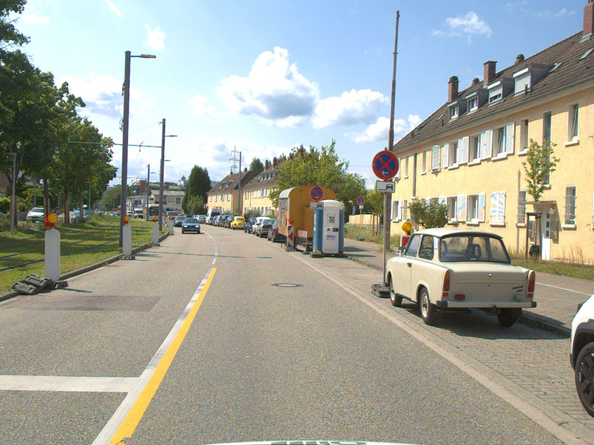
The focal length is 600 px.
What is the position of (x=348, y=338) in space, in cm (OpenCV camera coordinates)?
(68, 147, 796)

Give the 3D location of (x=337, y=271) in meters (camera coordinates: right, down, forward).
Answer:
(1.22, 1.43, 18.21)

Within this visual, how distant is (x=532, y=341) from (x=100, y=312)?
6.51 metres

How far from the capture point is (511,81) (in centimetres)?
2977

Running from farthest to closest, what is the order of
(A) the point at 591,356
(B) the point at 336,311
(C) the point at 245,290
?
(C) the point at 245,290 > (B) the point at 336,311 > (A) the point at 591,356

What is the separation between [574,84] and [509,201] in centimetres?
661

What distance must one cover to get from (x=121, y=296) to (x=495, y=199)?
68.2 feet

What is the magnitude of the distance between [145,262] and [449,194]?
63.1ft

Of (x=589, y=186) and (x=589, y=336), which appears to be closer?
(x=589, y=336)

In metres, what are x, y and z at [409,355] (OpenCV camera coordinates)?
(1.30, 1.47, 6.96)

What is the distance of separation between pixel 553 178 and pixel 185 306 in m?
17.7

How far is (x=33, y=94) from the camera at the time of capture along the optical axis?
103 feet

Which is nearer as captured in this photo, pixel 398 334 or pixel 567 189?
pixel 398 334

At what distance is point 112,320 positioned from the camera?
8974mm

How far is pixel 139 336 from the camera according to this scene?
26.0 feet

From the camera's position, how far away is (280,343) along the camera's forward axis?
7.48 m

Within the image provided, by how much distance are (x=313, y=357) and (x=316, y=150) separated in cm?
6887

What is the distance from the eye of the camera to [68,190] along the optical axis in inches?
2372

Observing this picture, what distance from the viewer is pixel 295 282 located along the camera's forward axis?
15155 mm

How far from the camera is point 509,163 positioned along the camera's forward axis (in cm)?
2683

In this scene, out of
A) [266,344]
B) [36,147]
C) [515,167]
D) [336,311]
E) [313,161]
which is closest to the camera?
[266,344]

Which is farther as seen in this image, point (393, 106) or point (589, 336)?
point (393, 106)

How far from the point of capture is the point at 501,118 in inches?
1087
